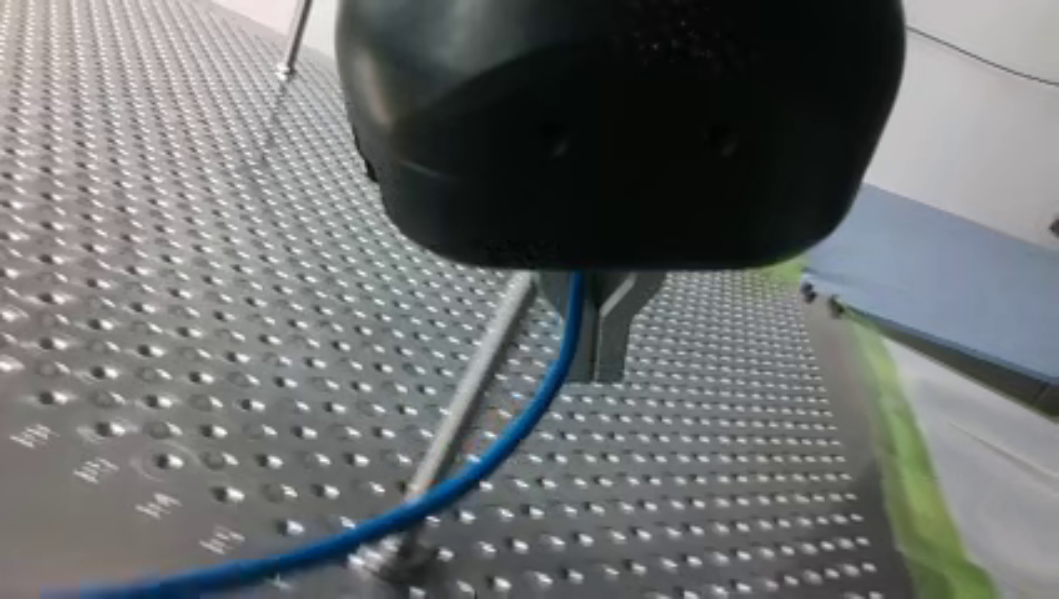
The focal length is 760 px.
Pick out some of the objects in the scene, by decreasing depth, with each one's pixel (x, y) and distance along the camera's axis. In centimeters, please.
1. metal post: [295, 33]; 68.0 cm
2. metal post: [398, 555]; 21.6 cm

